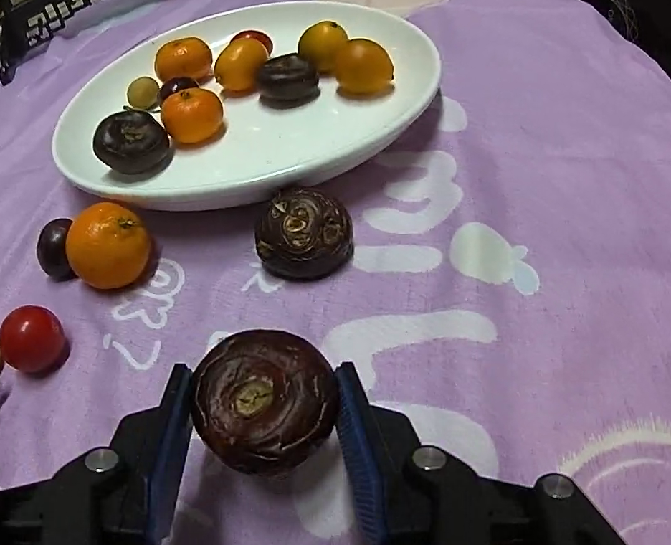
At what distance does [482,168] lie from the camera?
0.216 meters

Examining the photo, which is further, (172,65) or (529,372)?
(172,65)

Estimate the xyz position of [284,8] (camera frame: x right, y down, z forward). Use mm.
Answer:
(-37, -227, 329)

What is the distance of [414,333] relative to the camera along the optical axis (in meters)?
0.164

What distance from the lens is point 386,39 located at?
286mm

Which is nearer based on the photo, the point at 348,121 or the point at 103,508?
the point at 103,508

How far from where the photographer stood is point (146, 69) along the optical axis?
0.309m

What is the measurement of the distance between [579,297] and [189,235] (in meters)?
0.182

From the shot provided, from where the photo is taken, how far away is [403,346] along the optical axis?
0.529 feet

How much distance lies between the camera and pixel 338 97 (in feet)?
0.873

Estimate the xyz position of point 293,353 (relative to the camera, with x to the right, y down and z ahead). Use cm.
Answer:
(-1.1, 2.2, 11.5)

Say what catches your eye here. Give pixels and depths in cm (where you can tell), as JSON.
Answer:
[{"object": "table", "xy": [596, 263], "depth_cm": 17.1}, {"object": "dark water chestnut", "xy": [264, 414]}, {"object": "white oval plate", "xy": [259, 170]}]

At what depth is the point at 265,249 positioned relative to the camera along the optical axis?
0.180 m

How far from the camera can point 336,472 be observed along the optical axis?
5.27 inches

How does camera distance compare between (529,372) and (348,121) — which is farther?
(348,121)

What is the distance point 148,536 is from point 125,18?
0.688 m

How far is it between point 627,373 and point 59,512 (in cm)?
17.8

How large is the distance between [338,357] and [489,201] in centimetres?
10.5
